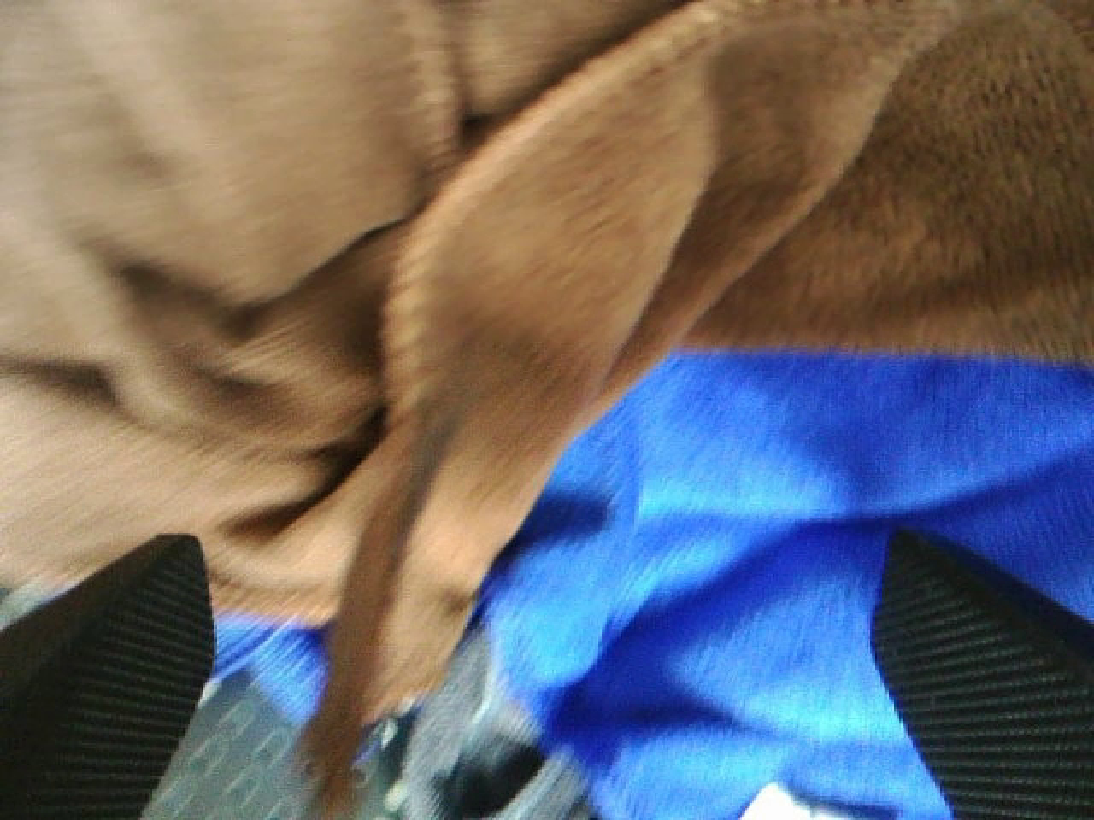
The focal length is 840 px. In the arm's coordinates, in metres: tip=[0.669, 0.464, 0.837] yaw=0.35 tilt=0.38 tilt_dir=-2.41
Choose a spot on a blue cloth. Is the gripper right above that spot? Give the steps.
Blue cloth: pixel (677, 602)
Spot straight below the gripper: (608, 465)
Gap right in the picture ≈ 0.016 m
Gap up in the picture ≈ -0.030 m
Picture right, in the arm's axes = (cos(yaw), sin(yaw)) = (cos(0.35), sin(0.35)) = (0.939, 0.343)
Picture up, in the arm's axes = (-sin(yaw), cos(yaw)) = (-0.343, 0.939)
Move = gap right × picture right + gap up × picture up = 0.016 × (0.939, 0.343) + (-0.030) × (-0.343, 0.939) = (0.025, -0.023) m
Target = tip + move = (0.669, 0.464) + (0.025, -0.023) = (0.694, 0.441) m
Length of the move = √(0.025² + (-0.023)²) = 0.034 m
Lined up (within 0.02 m)? 0.034 ≥ 0.02, so no
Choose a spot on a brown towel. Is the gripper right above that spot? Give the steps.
Brown towel: pixel (518, 154)
Spot straight below the gripper: (608, 465)
Gap right in the picture ≈ -0.008 m
Gap up in the picture ≈ 0.059 m
Picture right, in the arm's axes = (cos(yaw), sin(yaw)) = (cos(0.35), sin(0.35)) = (0.939, 0.343)
Picture up, in the arm's axes = (-sin(yaw), cos(yaw)) = (-0.343, 0.939)
Move = gap right × picture right + gap up × picture up = -0.008 × (0.939, 0.343) + 0.059 × (-0.343, 0.939) = (-0.028, 0.053) m
Target = tip + move = (0.669, 0.464) + (-0.028, 0.053) = (0.641, 0.517) m
Length of the move = √((-0.028)² + 0.053²) = 0.060 m
Lined up (within 0.02 m)? 0.060 ≥ 0.02, so no
